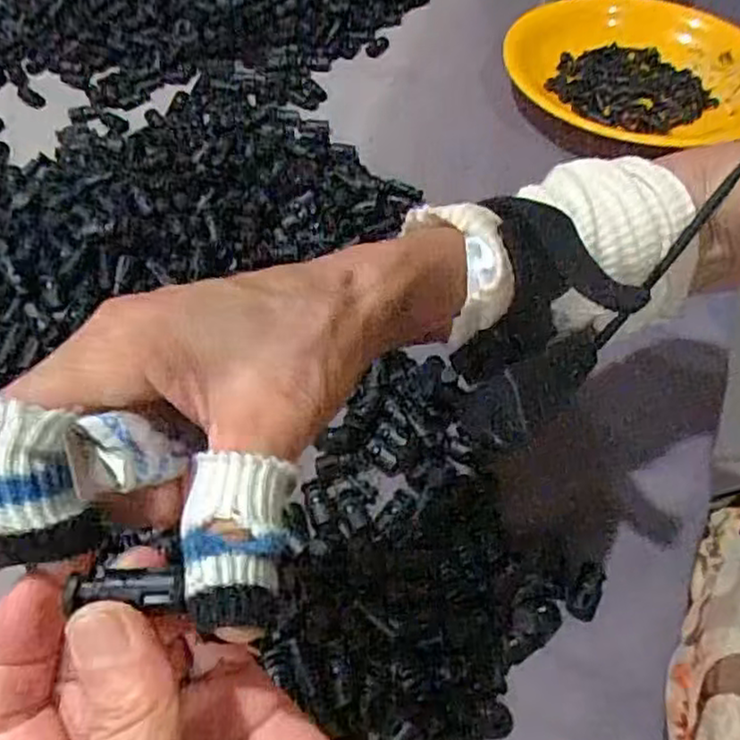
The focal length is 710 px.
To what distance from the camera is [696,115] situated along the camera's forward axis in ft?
2.053

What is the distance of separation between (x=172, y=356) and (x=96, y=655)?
2.74 inches

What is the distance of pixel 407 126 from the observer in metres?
0.633

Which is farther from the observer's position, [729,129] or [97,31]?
[97,31]

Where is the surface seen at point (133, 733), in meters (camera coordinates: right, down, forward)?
(-0.050, 0.077, 0.160)

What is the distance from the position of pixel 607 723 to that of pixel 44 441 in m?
0.285

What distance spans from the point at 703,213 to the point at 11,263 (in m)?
0.381

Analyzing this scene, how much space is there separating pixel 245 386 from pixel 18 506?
5.8cm

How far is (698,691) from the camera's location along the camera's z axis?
12.29 inches

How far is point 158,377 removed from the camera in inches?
7.05

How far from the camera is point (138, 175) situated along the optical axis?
0.488 metres

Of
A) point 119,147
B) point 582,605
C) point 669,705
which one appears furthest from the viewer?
point 119,147

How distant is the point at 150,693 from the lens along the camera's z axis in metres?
0.164

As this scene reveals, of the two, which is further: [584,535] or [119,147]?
[119,147]

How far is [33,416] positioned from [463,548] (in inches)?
9.87

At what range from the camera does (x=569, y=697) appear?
341 mm

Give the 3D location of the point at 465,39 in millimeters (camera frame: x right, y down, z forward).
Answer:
(102, -353, 724)

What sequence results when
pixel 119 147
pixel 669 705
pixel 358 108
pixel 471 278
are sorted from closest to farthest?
pixel 471 278 < pixel 669 705 < pixel 119 147 < pixel 358 108

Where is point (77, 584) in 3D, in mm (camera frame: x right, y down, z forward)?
(-67, 49, 170)

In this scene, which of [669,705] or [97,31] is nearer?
[669,705]

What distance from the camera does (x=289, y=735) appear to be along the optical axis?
0.649 ft

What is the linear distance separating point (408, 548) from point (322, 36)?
0.527 metres

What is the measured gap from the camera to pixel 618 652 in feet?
1.154
